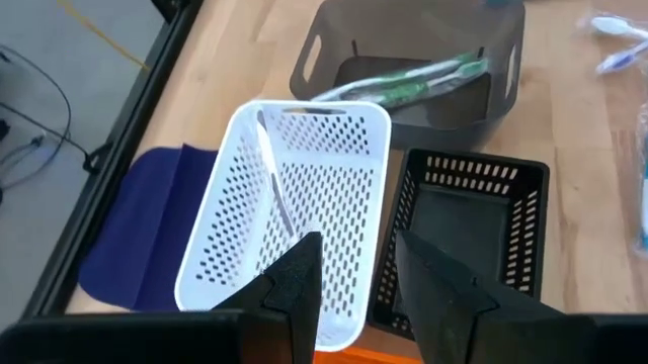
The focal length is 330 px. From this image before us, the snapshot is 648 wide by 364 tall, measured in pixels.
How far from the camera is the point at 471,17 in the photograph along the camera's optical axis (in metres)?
0.320

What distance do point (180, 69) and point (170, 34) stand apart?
60 millimetres

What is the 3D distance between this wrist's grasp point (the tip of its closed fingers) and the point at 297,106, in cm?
20.8

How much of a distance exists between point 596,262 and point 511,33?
8.36 inches

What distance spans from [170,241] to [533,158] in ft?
1.256

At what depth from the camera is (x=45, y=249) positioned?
1.500 metres

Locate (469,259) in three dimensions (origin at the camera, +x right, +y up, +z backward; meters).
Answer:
(0.126, -0.065, -0.288)

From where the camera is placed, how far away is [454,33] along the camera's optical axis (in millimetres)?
341

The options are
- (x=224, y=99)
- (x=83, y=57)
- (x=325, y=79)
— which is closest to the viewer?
(x=325, y=79)

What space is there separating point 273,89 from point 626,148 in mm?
374

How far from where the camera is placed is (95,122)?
175.2 cm

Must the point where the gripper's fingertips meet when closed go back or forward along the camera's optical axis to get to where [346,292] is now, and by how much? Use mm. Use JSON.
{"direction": "forward", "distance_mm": 192}

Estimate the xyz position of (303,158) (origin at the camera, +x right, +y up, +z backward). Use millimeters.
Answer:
(-26, 30, -364)

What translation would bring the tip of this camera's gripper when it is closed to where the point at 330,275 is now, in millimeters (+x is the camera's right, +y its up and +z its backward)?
(-6, -66, -199)

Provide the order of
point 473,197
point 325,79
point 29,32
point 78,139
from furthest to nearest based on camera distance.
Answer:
point 29,32, point 78,139, point 325,79, point 473,197

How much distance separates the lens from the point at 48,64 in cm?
207.1

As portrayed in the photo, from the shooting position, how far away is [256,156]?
339 millimetres

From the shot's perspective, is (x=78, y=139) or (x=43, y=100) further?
(x=43, y=100)

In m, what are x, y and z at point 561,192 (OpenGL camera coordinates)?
(0.213, -0.007, -0.294)

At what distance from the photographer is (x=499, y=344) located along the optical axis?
0.053m

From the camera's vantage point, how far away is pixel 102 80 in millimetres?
1881

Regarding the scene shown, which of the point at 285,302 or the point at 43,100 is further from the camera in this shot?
the point at 43,100

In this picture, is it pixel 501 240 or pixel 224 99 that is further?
pixel 224 99

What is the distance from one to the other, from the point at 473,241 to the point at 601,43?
258 mm

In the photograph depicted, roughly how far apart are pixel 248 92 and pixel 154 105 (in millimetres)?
141

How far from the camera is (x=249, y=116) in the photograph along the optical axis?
30.8 cm

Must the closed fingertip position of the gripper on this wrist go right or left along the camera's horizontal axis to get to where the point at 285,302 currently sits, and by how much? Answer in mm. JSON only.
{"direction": "left", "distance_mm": 18}
